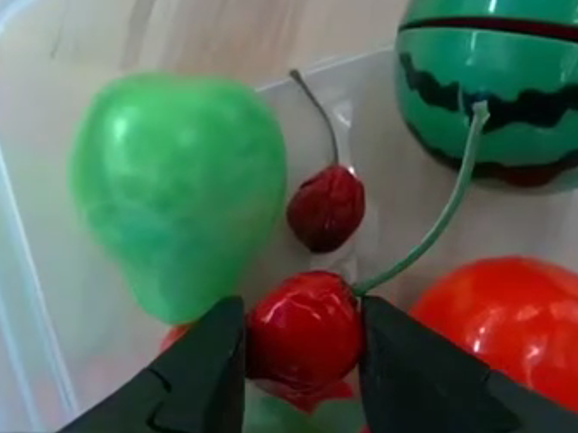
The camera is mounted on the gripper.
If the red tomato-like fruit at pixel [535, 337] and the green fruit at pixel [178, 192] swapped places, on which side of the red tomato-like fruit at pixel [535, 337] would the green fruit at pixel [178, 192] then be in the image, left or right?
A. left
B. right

B. right

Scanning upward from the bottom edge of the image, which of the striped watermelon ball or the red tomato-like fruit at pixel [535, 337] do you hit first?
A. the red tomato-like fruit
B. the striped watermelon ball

A. the red tomato-like fruit

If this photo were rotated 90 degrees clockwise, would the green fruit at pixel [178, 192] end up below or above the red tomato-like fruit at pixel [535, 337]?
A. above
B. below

A. above

